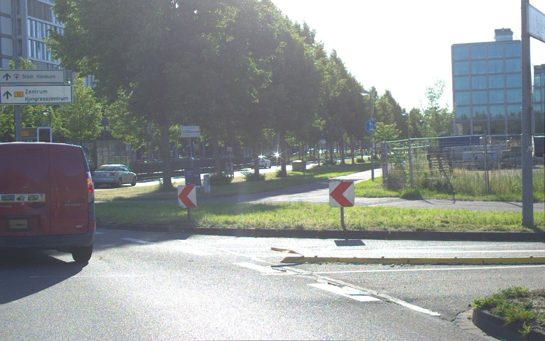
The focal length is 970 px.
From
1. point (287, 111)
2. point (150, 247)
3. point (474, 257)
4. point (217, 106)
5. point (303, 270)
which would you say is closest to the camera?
point (303, 270)

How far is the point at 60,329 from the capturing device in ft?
28.4

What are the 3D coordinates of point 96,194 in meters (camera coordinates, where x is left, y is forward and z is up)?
(2.43, 13.54, -0.38)

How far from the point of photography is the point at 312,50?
64.1 metres

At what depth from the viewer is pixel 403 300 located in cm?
1023

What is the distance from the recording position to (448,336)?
8.23 meters

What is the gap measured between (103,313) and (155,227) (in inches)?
461

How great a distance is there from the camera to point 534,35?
17.6 meters

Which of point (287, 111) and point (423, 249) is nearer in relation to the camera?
point (423, 249)

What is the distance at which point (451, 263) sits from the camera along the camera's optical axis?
1320cm

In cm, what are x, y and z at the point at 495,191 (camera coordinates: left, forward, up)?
(-693, 2998, -74)

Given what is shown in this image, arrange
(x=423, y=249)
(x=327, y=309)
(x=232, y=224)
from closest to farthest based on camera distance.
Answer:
(x=327, y=309) < (x=423, y=249) < (x=232, y=224)

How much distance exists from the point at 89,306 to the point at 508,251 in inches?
305

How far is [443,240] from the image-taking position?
1756cm

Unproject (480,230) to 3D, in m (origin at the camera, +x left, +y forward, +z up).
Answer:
(-3.83, 17.75, -1.15)

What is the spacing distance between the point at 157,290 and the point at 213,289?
0.65 m

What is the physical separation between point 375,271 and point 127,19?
29.8 meters

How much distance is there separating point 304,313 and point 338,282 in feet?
8.53

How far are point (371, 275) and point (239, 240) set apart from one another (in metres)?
6.62

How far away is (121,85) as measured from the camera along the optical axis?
42017 millimetres

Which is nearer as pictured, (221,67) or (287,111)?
(221,67)

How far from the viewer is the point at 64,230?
1330cm

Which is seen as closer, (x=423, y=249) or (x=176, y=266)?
(x=176, y=266)
